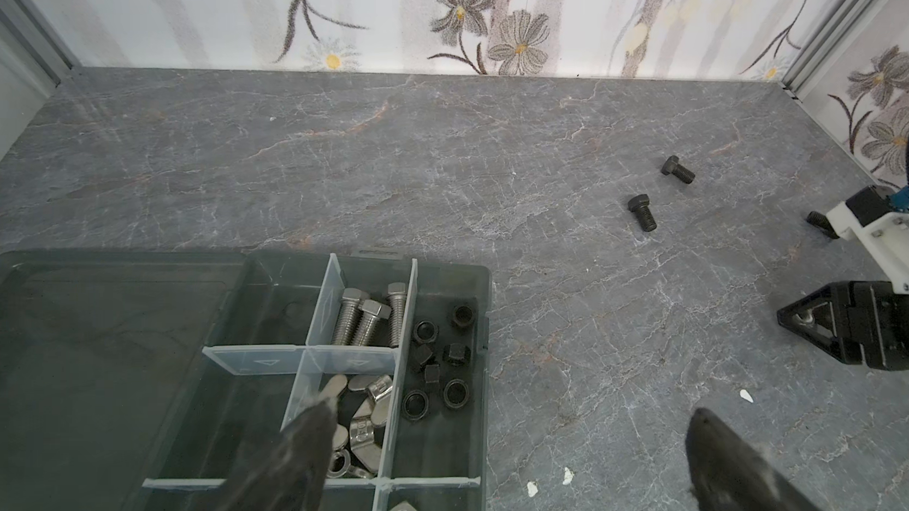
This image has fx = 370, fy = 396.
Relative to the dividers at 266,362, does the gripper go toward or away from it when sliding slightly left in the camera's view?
toward
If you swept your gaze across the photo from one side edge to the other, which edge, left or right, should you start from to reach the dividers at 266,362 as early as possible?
left
